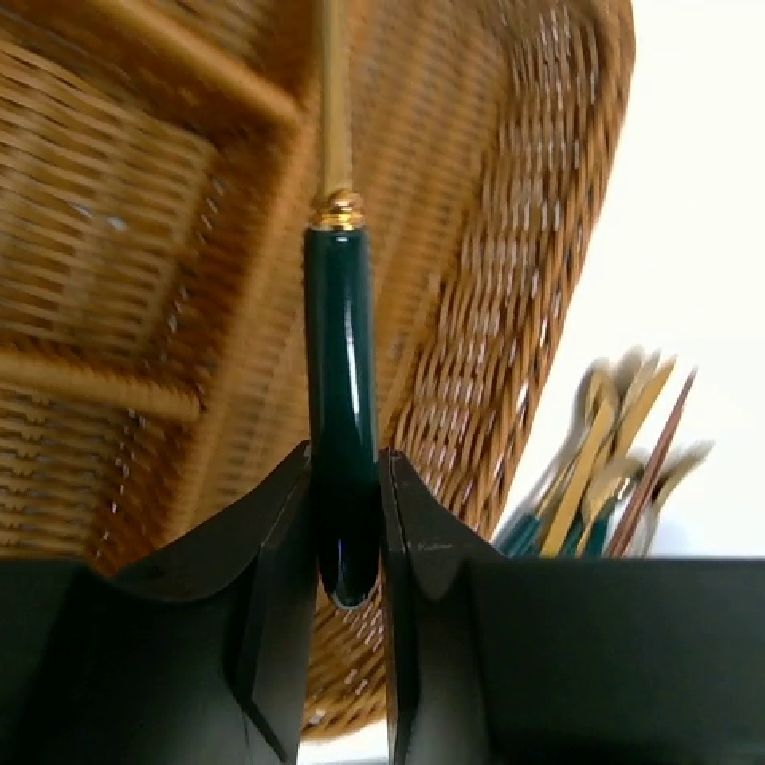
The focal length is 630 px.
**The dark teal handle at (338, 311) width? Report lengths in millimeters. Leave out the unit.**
12

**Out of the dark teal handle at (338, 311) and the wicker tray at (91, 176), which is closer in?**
dark teal handle

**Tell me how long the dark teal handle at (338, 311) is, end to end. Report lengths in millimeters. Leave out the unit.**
71

